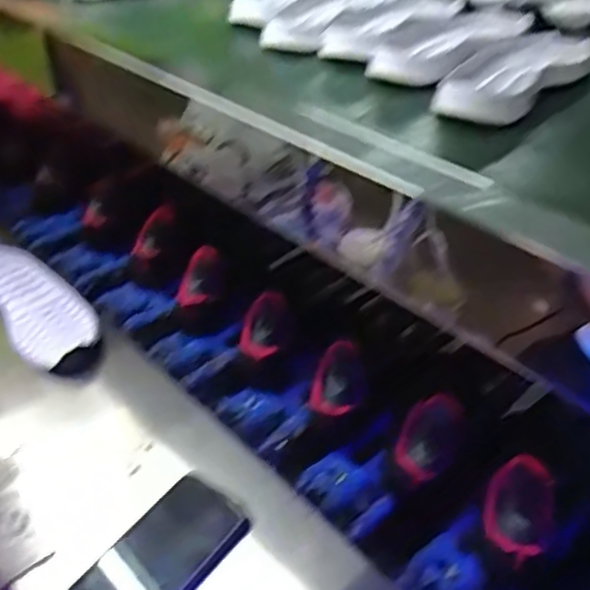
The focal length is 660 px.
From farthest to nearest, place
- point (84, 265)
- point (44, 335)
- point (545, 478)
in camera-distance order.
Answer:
point (84, 265), point (44, 335), point (545, 478)

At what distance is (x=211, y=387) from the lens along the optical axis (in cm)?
79.7

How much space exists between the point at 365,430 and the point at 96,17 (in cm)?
65.5

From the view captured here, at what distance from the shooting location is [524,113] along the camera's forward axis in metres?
0.52

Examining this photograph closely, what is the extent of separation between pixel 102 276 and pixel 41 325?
21.3 centimetres

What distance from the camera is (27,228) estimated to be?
3.746 feet

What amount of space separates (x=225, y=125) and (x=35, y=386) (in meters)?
0.61

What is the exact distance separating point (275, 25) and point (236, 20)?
8.9cm

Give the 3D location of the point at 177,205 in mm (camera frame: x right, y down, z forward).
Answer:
(-173, -133, 970)

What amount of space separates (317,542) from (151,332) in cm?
41.5

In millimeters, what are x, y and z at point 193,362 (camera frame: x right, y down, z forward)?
(-135, 89, 869)

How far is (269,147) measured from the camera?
1118 millimetres

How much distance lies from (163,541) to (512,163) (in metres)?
0.43

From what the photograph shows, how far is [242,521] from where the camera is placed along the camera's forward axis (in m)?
0.60

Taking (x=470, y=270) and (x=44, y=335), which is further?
(x=470, y=270)

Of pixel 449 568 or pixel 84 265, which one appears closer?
pixel 449 568

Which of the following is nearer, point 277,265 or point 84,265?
point 277,265

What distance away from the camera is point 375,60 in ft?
1.93

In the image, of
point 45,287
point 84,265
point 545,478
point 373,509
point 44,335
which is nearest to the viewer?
point 545,478

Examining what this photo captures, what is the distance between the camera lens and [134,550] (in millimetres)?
581

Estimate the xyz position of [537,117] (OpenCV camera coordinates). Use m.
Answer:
(0.190, -0.139, 0.515)

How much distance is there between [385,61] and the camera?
586mm

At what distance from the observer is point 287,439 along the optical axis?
2.462 feet
